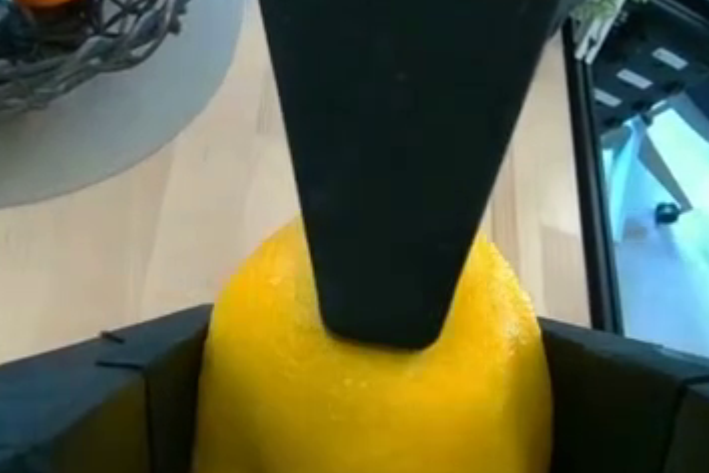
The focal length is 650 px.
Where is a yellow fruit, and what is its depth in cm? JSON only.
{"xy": [371, 457], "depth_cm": 7.3}
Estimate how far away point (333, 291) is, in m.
0.07
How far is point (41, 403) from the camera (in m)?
0.05
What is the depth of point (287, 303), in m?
0.08
